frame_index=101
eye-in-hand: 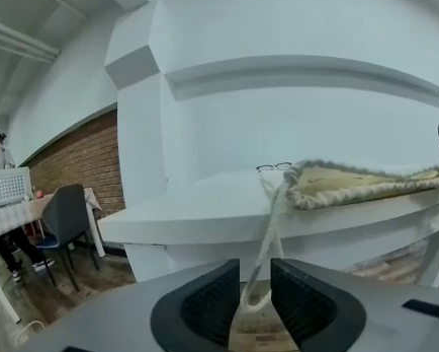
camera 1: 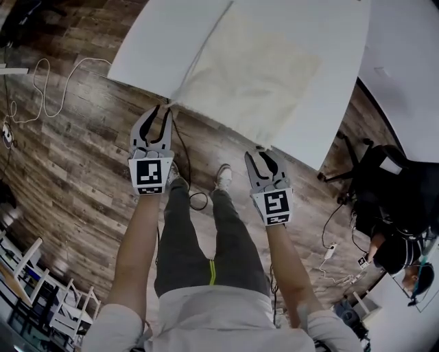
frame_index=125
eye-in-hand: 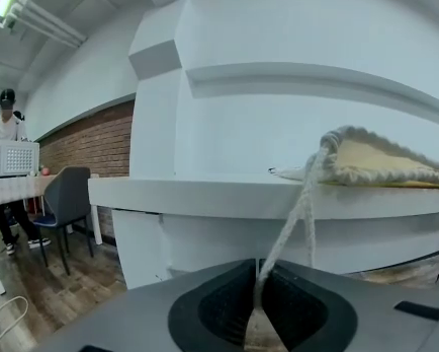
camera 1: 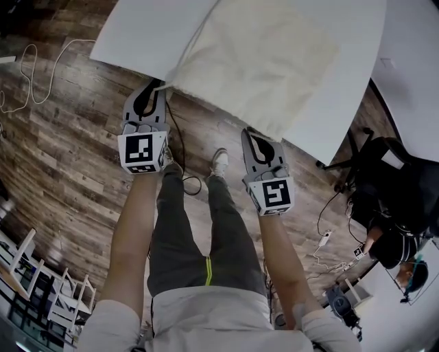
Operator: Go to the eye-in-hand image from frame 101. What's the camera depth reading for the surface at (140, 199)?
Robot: It's roughly 1.100 meters from the lens.
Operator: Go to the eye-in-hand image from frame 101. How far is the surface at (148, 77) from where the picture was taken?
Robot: Around 1.001 meters.
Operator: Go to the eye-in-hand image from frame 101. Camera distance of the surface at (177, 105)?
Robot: About 1.154 meters from the camera.
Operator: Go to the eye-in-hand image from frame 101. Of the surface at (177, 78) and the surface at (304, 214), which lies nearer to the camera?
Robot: The surface at (304, 214).
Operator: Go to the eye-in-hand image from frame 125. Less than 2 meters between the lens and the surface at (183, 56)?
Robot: yes
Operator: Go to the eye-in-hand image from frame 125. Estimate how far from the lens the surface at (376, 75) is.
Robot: Roughly 0.616 meters.
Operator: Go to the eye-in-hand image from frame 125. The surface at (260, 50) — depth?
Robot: Approximately 0.862 meters.
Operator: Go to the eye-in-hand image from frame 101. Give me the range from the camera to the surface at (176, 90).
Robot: Maybe 1.143 meters.
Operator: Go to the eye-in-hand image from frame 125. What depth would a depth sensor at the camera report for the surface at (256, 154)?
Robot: The camera is 1.039 meters from the surface at (256, 154).
